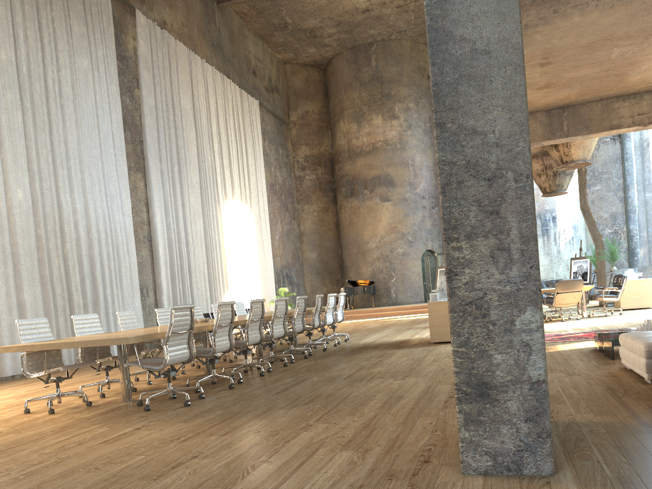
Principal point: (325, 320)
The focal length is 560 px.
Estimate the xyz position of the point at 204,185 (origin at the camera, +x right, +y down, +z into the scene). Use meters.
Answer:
(-3.68, -4.06, 16.90)

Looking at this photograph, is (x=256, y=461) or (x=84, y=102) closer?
(x=256, y=461)

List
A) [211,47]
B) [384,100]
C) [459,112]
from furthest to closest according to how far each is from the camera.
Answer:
[384,100], [211,47], [459,112]

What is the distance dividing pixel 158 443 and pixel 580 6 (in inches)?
243

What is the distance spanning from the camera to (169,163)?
15.1 metres

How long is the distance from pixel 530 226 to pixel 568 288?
992 cm

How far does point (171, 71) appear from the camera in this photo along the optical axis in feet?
51.1

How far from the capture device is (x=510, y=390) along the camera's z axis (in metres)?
2.77

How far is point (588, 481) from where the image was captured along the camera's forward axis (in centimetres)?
263

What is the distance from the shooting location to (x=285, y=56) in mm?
24436

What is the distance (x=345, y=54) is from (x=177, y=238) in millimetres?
13889

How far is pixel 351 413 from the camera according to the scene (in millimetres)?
4588

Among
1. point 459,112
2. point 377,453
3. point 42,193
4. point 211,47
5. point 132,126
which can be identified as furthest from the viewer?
point 211,47

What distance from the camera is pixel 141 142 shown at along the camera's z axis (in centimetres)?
1427

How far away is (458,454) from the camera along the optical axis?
321 cm

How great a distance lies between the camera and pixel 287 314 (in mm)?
9111

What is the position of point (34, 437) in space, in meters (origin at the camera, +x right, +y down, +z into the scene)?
(-2.49, 1.00, 4.78)

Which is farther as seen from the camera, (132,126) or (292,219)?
(292,219)

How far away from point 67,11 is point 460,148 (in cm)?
1221

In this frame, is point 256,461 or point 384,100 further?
point 384,100

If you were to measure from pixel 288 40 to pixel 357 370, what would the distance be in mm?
19994

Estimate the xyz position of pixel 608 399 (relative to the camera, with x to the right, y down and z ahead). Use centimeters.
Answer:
(215, 61, 427)

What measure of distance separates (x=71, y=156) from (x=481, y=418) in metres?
11.3
